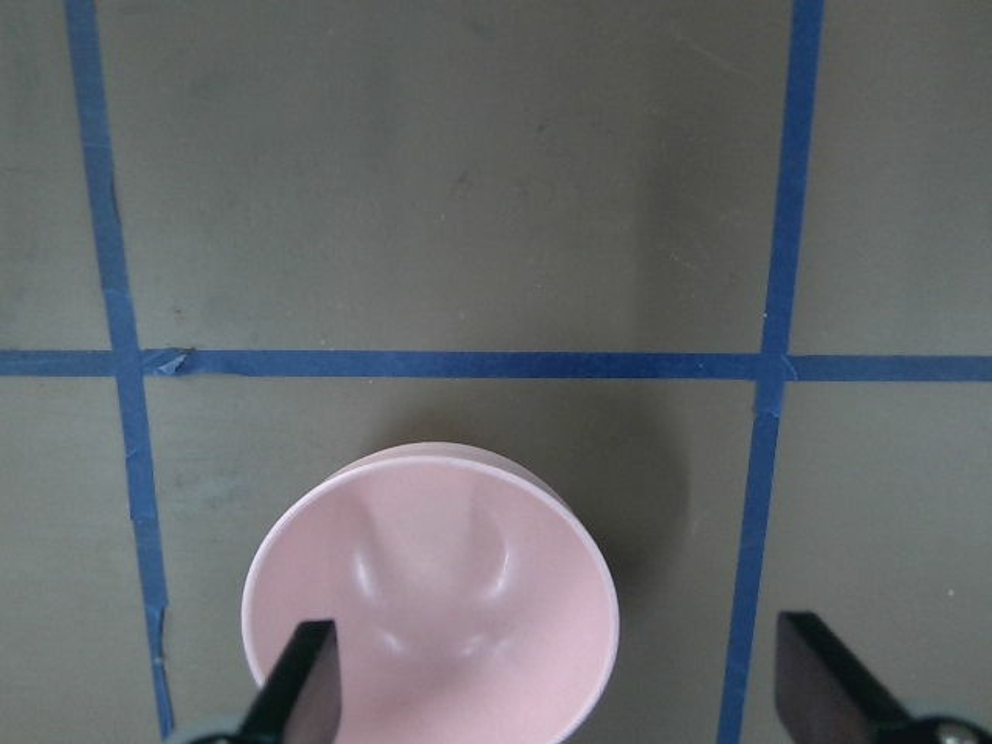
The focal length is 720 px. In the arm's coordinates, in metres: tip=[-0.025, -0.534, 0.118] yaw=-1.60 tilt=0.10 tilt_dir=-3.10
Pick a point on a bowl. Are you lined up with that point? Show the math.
Bowl: at (462, 585)
Going straight down, the gripper lands at: (530, 466)
Gap right in the image ≈ -0.028 m
Gap up in the image ≈ -0.046 m
Image right, in the arm's axes = (cos(yaw), sin(yaw)) = (cos(-1.60), sin(-1.60)) = (-0.029, -1.000)
Image up, in the arm's axes = (-sin(yaw), cos(yaw)) = (1.000, -0.029)
Move = gap right · image right + gap up · image up = -0.028 · (-0.029, -1.000) + (-0.046) · (1.000, -0.029) = (-0.045, 0.029) m
Goal = tip + move = (-0.025, -0.534) + (-0.045, 0.029) = (-0.070, -0.505) m
Length of the move = √((-0.045)² + 0.029²) = 0.054 m
Lined up (within 0.02 m)? 0.054 ≥ 0.02, so no
